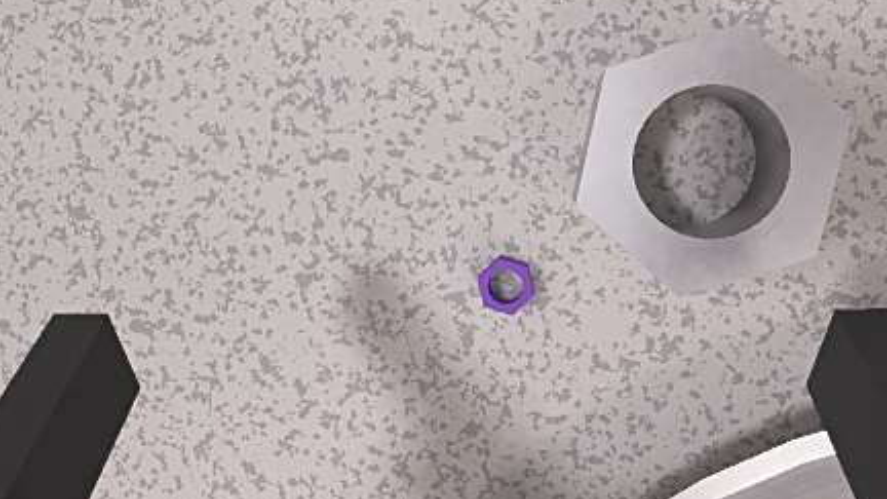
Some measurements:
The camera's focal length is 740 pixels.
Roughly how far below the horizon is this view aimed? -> 78 deg
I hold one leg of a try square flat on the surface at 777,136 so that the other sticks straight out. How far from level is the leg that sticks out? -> 1 deg
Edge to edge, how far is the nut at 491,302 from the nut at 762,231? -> 0.015 m
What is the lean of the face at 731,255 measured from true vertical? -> 90 deg
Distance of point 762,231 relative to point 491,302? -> 0.049 m
